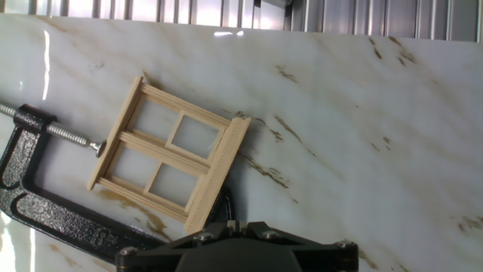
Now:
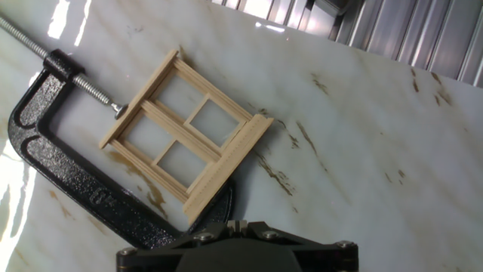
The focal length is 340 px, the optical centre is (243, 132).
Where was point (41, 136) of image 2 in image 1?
[28, 192]
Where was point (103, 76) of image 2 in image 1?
[76, 119]
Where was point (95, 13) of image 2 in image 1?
[54, 61]
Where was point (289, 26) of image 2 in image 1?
[243, 27]
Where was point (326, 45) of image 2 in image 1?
[283, 36]
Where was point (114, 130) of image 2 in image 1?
[98, 168]
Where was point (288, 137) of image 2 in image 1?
[270, 133]
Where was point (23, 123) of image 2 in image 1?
[7, 184]
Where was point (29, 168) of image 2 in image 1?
[26, 228]
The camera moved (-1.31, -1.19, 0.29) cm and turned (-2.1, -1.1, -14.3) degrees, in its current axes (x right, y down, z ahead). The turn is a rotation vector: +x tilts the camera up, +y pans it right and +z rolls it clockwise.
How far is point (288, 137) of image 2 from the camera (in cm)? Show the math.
In image 1: (270, 133)
Lens distortion: small
With the camera's turn undone = (270, 133) rotated by (2.1, 1.1, 14.3) degrees = (277, 128)
Disparity in x = 277 − 288 = -11 px
Pixels from centre = 277 − 243 = 34 px
Depth = (focal length × move right − pixels from centre × move ahead) ÷ disparity = (340 × (-1.31) − 34 × 0.29) ÷ (-11) = (-445.4 − 9.86) ÷ (-11) = -455.26 ÷ (-11) = 41.4 cm
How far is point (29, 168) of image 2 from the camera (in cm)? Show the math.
In image 1: (26, 228)
Lens distortion: small
With the camera's turn undone = (26, 228) rotated by (2.1, 1.1, 14.3) degrees = (21, 159)
Disparity in y = 159 − 168 = -9 px, too small to triangulate
Depth by eye ≈ 43.0 cm
